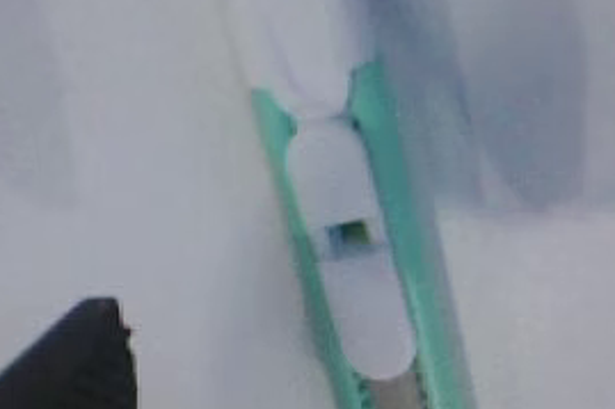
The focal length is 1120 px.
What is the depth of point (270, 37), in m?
0.122
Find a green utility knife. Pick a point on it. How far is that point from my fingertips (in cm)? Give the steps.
Where the fingertips would meet: at (390, 326), depth: about 12.1 cm
Green utility knife: at (364, 243), depth: about 13.0 cm
Forward = object depth - fingertip depth = 13.0 - 12.1 = 0.9 cm
Right of the fingertips: about -0.3 cm
Down from the fingertips: about -0.8 cm
Total distance = sqrt(forward^2 + right^2 + down^2) = sqrt(0.9^2 + (-0.3)^2 + (-0.8)^2) = 1.2 cm
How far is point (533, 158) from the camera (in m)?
0.138
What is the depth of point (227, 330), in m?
0.146
